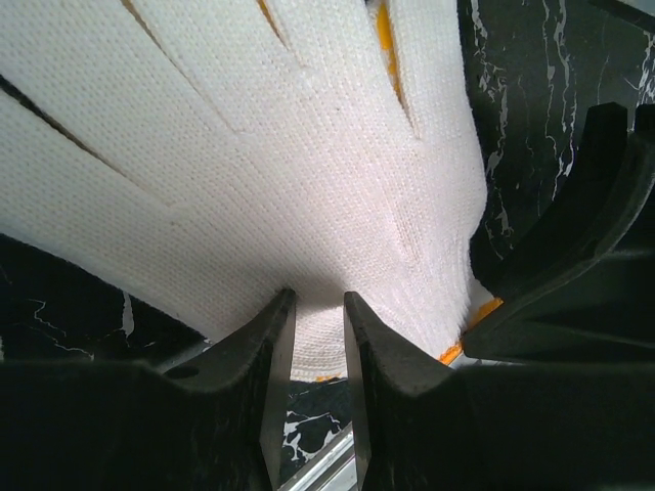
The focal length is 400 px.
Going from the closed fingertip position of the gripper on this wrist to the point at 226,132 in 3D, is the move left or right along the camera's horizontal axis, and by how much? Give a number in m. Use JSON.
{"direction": "left", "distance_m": 0.026}

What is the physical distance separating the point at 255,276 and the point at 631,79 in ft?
0.915

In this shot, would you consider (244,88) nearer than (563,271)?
Yes

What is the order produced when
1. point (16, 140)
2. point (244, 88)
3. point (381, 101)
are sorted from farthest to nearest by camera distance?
point (381, 101) → point (244, 88) → point (16, 140)

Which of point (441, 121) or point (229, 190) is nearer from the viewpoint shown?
point (229, 190)

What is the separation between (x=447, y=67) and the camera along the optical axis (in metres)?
0.148

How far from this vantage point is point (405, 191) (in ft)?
0.506

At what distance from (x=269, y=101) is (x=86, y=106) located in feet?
0.156

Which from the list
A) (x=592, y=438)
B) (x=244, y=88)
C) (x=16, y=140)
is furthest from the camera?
(x=244, y=88)

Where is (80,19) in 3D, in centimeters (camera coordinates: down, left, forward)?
(-5.2, 5.4, 8.9)

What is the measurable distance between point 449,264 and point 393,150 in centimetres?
6.4

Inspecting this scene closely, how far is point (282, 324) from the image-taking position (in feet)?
0.365

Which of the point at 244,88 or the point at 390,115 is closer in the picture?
the point at 244,88

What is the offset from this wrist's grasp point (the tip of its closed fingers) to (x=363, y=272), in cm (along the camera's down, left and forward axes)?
(-1.0, -1.8, 0.6)

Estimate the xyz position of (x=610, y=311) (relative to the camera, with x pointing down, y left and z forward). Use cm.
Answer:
(2.5, -11.6, 15.8)

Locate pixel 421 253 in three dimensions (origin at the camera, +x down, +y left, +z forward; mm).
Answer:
(2, -42, 168)

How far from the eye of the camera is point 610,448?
3.0 centimetres

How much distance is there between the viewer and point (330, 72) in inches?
4.82

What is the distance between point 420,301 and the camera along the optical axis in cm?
17.9

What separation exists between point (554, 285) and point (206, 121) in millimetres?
143

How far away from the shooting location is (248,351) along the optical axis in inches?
3.44

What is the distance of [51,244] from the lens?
9.8 cm

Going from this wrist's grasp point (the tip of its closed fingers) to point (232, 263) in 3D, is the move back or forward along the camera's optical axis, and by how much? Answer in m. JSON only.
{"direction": "back", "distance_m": 0.022}

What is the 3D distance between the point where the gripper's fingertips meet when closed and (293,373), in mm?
33

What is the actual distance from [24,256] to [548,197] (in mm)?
262

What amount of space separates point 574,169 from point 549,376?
0.193 m

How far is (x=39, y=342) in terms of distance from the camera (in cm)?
11.5
